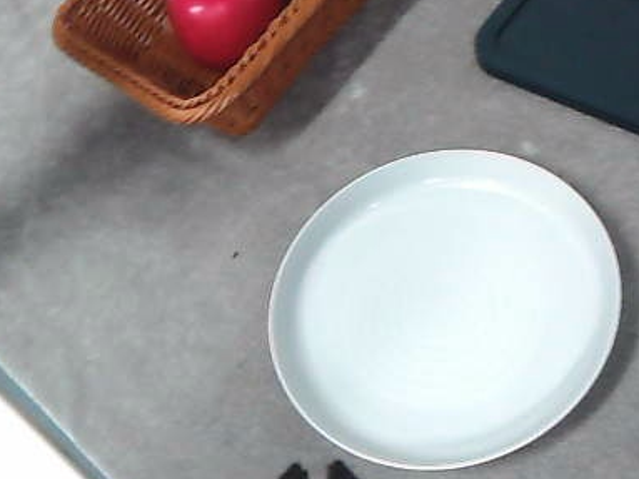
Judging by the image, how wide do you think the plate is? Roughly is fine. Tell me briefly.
19 cm or so.
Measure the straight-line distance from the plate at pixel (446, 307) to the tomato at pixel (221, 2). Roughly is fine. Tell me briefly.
Best guess: 23 cm.
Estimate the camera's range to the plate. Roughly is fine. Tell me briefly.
It's about 41 cm away.
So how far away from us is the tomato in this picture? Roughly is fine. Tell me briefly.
Looks like 46 cm.
